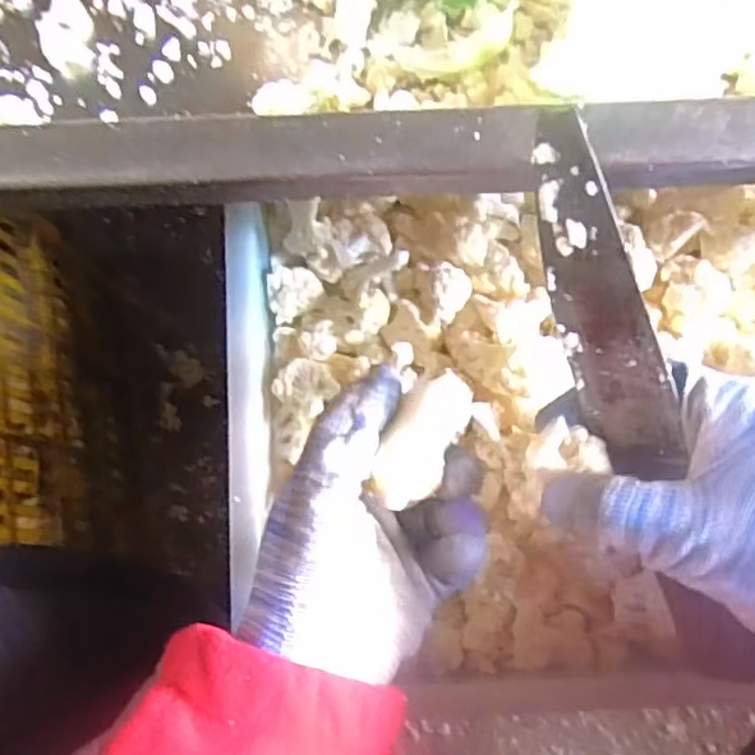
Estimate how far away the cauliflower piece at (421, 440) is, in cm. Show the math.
Opposite edges: (452, 372), (389, 509)
Real span ≈ 5.5 cm
Span in pixels = √((452 - 389)² + (509 - 372)²) = 151 px
Focal length ≈ 740 px
Depth = focal length · real span / span in pixels = 740 · 5.5 / 151 = 27.0 cm
